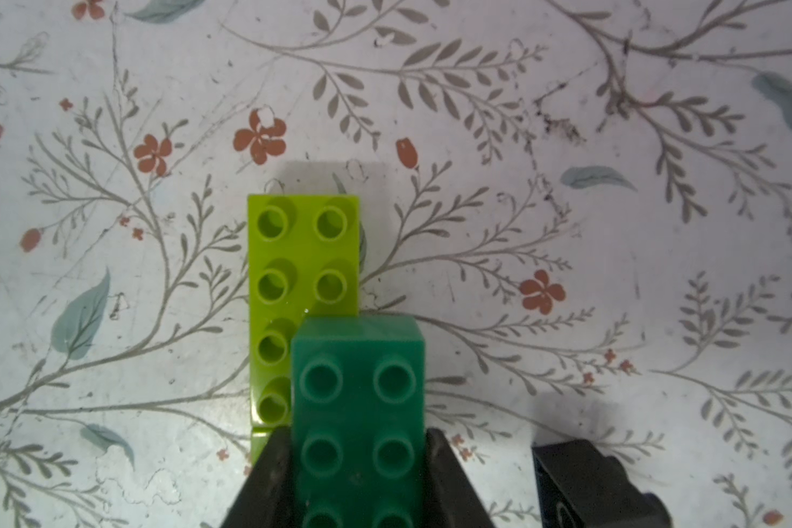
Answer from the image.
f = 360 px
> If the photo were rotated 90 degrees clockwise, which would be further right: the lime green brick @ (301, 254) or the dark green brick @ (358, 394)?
the lime green brick
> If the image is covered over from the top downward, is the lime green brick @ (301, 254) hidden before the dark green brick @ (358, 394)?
yes
